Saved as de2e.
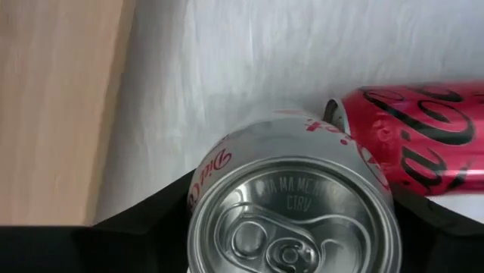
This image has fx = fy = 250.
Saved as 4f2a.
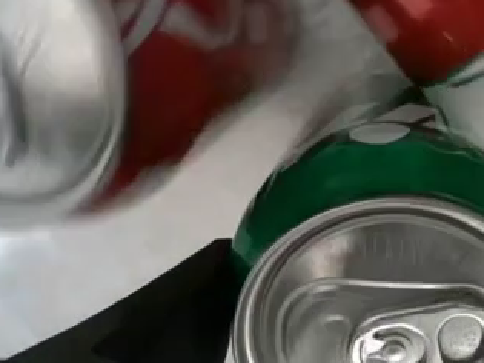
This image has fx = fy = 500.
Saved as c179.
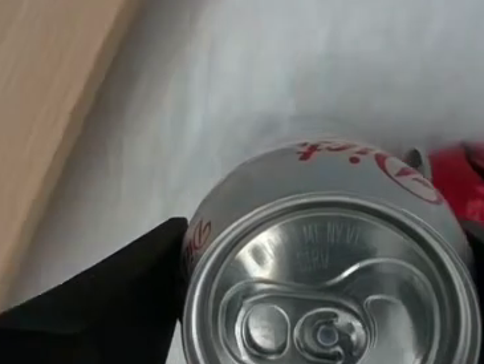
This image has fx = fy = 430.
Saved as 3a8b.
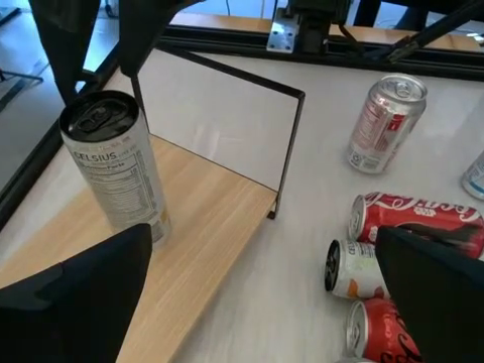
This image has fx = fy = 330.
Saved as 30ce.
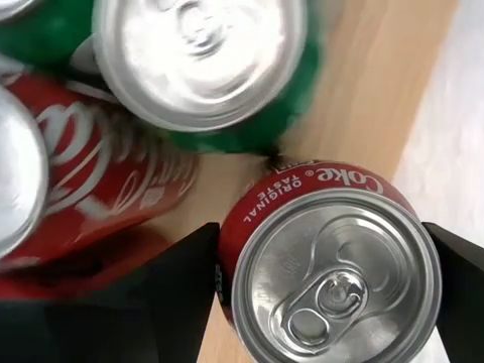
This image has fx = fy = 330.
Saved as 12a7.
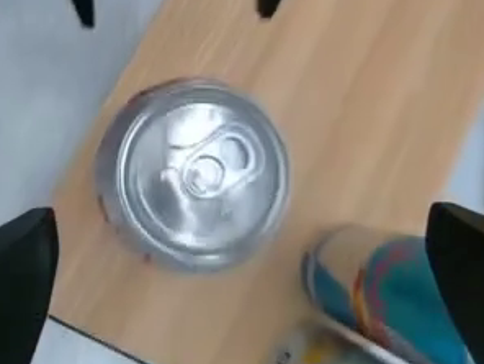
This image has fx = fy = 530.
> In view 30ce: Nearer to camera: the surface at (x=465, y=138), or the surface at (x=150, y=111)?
The surface at (x=150, y=111) is nearer.
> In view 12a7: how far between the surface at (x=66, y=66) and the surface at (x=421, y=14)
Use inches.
That's roughly 8.5 inches.
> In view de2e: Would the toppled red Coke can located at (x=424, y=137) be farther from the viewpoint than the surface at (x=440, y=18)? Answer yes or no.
No.
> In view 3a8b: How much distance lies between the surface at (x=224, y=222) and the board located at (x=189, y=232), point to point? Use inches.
Straight line: 1.5 inches.
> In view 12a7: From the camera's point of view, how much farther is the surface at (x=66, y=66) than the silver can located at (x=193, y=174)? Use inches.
5.8 inches, approximately.
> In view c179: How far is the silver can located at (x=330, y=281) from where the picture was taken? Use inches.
About 3.1 inches from the camera.
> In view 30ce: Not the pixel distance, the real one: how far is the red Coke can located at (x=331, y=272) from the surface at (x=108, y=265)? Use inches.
~4.4 inches
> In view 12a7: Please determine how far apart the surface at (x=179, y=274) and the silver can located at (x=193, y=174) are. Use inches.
That's roughly 5.0 inches.
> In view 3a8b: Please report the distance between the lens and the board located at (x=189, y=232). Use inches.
Approximately 13.4 inches.
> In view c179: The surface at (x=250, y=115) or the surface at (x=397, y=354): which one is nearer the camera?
The surface at (x=397, y=354) is the nearer one.
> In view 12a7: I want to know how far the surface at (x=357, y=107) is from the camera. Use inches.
Around 12.2 inches.
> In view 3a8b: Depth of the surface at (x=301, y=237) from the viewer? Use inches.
It's 15.6 inches away.
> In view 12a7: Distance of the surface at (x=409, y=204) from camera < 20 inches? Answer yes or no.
Yes.
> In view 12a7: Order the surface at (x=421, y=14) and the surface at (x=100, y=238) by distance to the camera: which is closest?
Pretty sure it's the surface at (x=100, y=238).
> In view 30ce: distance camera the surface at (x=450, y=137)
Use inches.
Maybe 8.7 inches.
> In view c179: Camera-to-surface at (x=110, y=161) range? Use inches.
About 8.3 inches from the camera.
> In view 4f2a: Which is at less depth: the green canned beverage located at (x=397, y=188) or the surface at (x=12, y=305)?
the green canned beverage located at (x=397, y=188)
